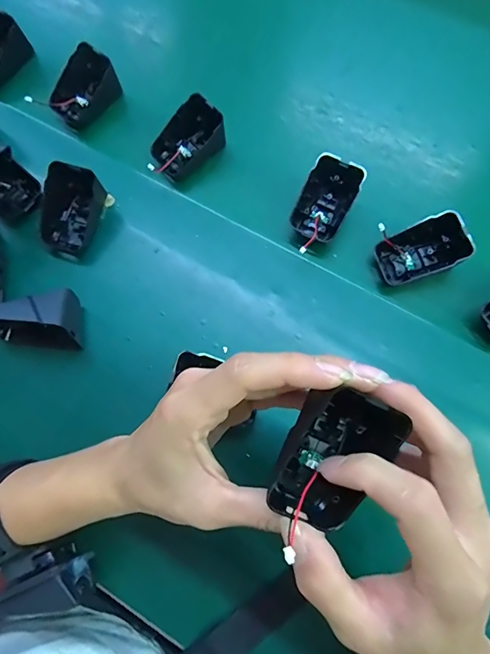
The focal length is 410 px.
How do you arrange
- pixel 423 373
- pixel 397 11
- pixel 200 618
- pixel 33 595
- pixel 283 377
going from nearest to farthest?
pixel 283 377 → pixel 33 595 → pixel 200 618 → pixel 423 373 → pixel 397 11

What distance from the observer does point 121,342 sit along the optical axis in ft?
1.147

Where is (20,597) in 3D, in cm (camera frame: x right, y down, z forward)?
(-14.3, 17.2, 26.2)

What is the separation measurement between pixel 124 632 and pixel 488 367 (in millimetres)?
392

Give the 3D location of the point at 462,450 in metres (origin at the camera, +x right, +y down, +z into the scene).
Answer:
(0.096, 0.055, 0.181)

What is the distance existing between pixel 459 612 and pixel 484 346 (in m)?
0.229

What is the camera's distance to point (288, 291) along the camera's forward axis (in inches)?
13.87

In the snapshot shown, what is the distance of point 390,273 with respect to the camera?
1.171 ft

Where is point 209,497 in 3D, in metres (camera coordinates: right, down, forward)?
(-0.018, 0.086, 0.207)

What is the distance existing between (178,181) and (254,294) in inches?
5.20

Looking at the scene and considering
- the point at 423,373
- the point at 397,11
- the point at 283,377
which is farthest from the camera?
the point at 397,11

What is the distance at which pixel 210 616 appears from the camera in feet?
0.952

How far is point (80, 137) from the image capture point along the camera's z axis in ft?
1.377

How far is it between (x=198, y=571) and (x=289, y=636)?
0.251ft

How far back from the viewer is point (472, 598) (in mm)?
165

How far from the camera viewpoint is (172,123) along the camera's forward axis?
0.379 m

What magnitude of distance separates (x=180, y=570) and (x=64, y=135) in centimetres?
41.4

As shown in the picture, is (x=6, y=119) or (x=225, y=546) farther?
(x=6, y=119)

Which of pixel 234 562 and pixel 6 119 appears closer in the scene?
pixel 234 562

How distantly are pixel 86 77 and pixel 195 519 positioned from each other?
412 millimetres

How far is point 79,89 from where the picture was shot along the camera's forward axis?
1.333ft

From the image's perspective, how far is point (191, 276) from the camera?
0.356 meters

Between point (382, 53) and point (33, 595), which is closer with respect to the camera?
point (33, 595)
